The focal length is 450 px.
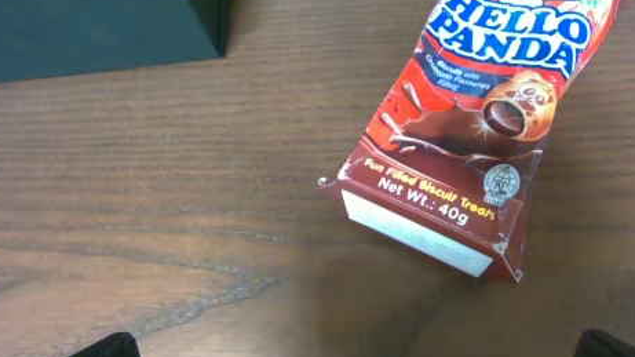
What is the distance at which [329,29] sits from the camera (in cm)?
22.4

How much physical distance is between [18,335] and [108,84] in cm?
12.0

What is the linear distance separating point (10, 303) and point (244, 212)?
0.345 ft

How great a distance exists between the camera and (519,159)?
0.13 meters

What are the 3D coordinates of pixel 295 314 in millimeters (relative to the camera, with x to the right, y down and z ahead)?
(-8, 54, 175)

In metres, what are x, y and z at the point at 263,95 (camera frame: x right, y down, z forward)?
(-0.025, -0.039, 0.215)

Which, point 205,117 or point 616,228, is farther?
point 205,117

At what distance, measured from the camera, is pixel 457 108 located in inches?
5.79

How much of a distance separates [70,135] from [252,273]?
0.11 m

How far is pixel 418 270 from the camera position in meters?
0.17

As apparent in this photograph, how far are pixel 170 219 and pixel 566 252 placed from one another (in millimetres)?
165

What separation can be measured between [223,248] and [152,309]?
0.122 ft

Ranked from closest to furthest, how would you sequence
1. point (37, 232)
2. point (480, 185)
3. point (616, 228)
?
point (480, 185), point (616, 228), point (37, 232)

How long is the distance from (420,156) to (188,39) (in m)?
0.13

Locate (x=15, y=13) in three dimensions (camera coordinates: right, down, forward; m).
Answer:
(-0.122, -0.067, 0.194)

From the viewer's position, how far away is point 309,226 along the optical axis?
0.19m

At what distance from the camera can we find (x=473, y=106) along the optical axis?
0.478ft

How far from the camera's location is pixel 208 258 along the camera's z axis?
0.19 m

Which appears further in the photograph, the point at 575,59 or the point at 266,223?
the point at 266,223

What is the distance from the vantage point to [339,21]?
225 millimetres

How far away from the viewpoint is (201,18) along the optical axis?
8.08 inches

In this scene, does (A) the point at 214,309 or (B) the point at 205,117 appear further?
(B) the point at 205,117

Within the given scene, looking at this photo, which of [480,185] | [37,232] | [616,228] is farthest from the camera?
[37,232]
